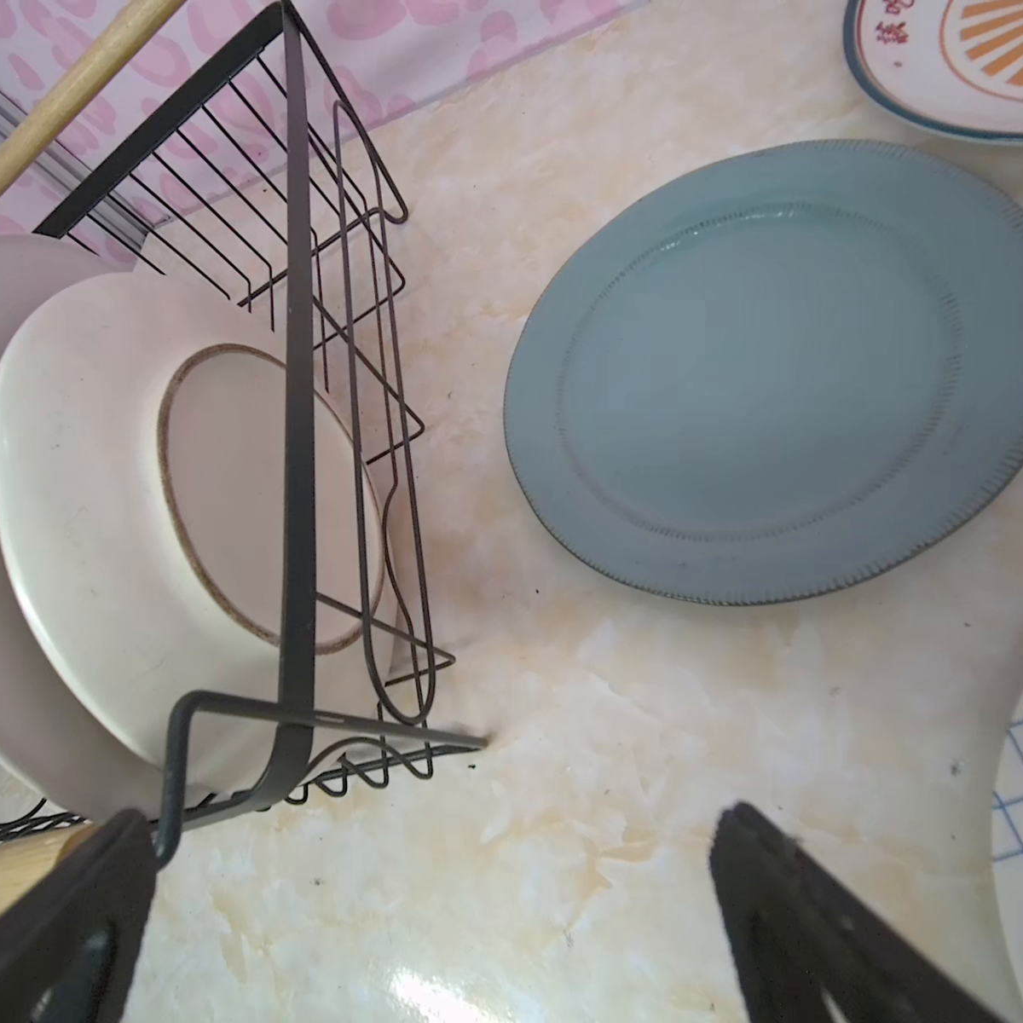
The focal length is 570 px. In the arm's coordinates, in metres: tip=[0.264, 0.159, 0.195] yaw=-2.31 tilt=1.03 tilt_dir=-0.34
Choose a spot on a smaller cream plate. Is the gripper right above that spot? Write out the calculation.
Smaller cream plate: pixel (109, 495)
Going straight down, the gripper lands at: (666, 818)
Error right in the image ~ -0.115 m
Error up in the image ~ 0.090 m
Image right, in the arm's axes = (cos(yaw), sin(yaw)) = (cos(-2.31), sin(-2.31)) = (-0.674, -0.739)
Image up, in the arm's axes = (-sin(yaw), cos(yaw)) = (0.739, -0.674)
Move = error right * image right + error up * image up = -0.115 * (-0.674, -0.739) + 0.090 * (0.739, -0.674) = (0.144, 0.024) m
Target = tip + move = (0.264, 0.159) + (0.144, 0.024) = (0.408, 0.183) m
Distance to move = sqrt(0.144**2 + 0.024**2) = 0.146 m
Lined up (within 0.02 m)? 0.146 >= 0.02, so no
